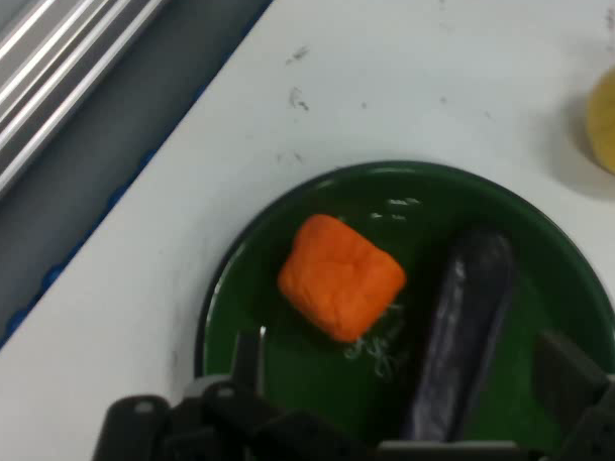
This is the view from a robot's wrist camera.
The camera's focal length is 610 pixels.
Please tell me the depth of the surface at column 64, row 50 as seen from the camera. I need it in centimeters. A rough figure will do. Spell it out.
forty centimetres
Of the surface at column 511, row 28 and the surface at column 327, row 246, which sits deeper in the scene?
the surface at column 511, row 28
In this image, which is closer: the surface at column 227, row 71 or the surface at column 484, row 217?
the surface at column 484, row 217
